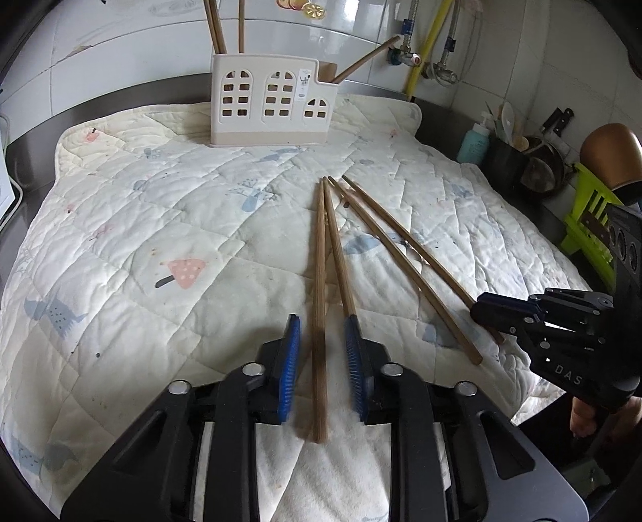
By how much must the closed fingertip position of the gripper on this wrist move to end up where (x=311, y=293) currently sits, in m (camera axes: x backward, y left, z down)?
(-0.025, 0.007, -0.013)

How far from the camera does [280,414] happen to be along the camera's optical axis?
65 mm

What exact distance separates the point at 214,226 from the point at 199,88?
308 millimetres

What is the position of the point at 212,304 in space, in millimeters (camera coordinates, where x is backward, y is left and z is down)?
(-136, 66, 27)

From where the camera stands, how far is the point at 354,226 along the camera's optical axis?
0.715ft

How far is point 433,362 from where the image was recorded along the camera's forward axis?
132 mm

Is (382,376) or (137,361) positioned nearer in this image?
(382,376)

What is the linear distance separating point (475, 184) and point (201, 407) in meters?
0.500

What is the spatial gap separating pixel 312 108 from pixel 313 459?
1.318 feet

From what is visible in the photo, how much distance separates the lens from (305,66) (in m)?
0.270

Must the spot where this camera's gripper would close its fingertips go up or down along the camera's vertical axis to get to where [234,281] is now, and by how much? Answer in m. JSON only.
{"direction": "up", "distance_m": 0.021}

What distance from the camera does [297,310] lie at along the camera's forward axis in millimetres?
145

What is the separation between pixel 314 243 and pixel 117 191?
9.47 inches

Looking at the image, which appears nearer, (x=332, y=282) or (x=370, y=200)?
(x=332, y=282)

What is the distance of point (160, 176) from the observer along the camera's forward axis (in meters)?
0.234

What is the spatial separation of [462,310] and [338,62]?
0.497 metres

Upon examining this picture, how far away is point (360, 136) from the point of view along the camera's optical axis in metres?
0.464

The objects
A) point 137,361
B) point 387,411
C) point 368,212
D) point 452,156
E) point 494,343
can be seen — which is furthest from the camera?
point 452,156

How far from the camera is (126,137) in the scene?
0.889 feet

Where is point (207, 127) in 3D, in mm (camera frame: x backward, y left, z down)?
(-335, 192, -218)

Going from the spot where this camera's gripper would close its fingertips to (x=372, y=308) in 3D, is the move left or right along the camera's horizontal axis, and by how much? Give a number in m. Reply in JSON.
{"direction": "right", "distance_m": 0.032}

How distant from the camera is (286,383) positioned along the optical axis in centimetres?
7.7

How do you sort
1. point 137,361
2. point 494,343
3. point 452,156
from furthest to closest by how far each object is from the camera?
point 452,156, point 494,343, point 137,361

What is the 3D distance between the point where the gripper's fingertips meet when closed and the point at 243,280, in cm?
6.0

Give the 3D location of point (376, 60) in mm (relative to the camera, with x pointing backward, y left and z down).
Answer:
(-406, -117, -440)

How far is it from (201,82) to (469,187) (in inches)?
19.54
